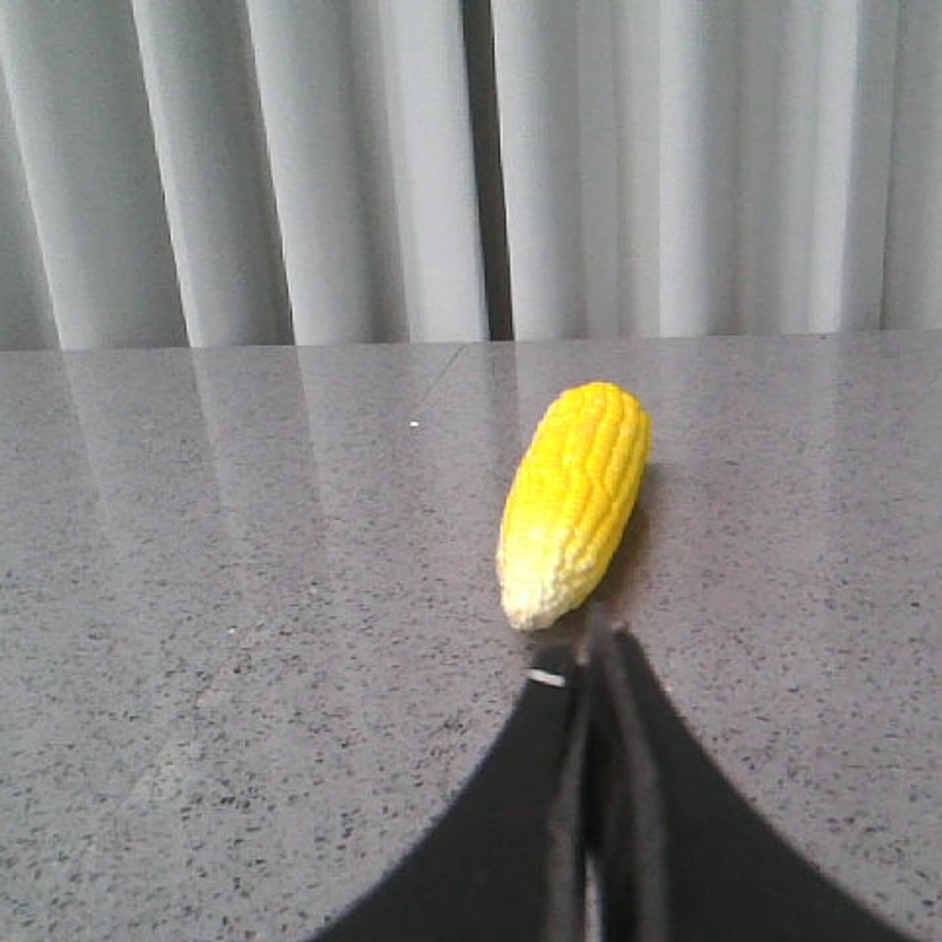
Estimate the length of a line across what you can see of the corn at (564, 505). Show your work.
Real span ≈ 4.8 cm
Opposite edges: (510, 484), (627, 531)
Apparent span = √((627 − 510)² + (531 − 484)²) = 126 px
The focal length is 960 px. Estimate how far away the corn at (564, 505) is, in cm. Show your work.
Depth = focal length × real span ÷ apparent span = 960 × 4.8 ÷ 126 = 36.6 cm
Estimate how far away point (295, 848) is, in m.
0.244
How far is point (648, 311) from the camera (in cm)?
74.7
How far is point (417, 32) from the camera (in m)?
0.700
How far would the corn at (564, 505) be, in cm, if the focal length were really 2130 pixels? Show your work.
Depth = focal length × real span ÷ apparent span = 2130 × 4.8 ÷ 126 = 81.1 cm
